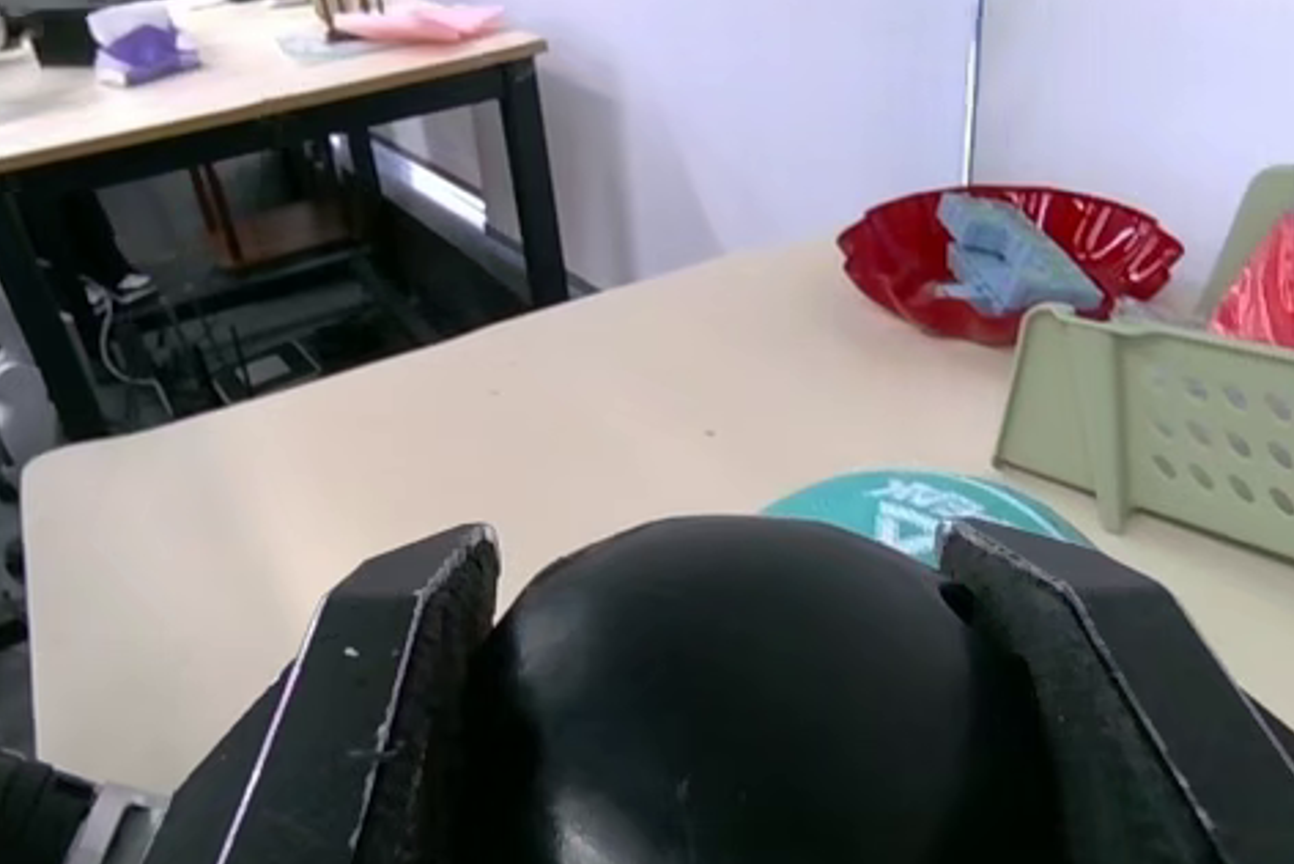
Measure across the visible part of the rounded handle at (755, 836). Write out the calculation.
Actual span ~ 4.1 cm
Edge pixels: (472, 836), (1051, 836)
Apparent span = 1051 - 472 = 579 px
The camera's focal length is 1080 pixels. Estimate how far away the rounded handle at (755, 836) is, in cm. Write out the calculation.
Distance from the camera = focal length * actual span / apparent span = 1080 * 4.1 / 579 = 7.6 cm
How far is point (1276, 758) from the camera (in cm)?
6.2
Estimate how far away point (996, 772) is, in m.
0.074
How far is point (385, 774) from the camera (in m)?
0.064
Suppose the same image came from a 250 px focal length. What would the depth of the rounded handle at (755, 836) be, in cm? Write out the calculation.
Distance from the camera = focal length * actual span / apparent span = 250 * 4.1 / 579 = 1.8 cm
